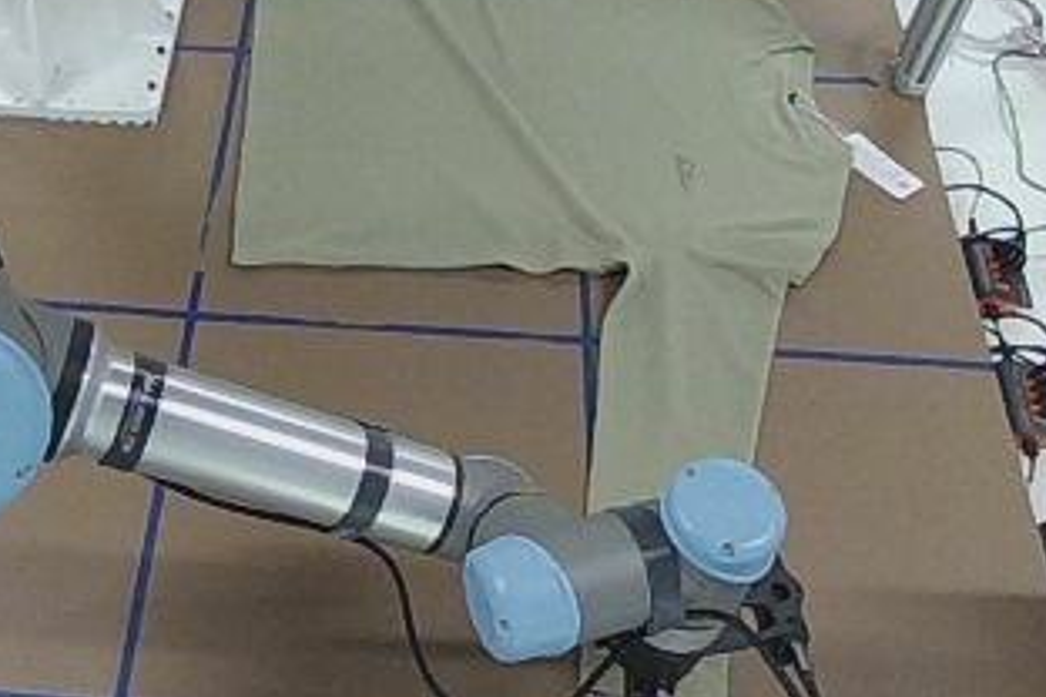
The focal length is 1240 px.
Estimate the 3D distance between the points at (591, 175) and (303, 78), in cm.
35.6
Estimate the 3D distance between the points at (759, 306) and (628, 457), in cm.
23.6
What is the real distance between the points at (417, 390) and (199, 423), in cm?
43.4
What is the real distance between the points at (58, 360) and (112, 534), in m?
0.39
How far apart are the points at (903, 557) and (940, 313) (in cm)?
29.6
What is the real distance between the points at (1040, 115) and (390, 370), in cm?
95.8
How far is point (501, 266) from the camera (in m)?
1.28
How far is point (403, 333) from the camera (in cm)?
123.6
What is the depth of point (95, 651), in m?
1.05
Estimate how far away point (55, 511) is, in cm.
112.1
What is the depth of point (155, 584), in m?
1.09
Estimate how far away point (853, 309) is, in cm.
126.1
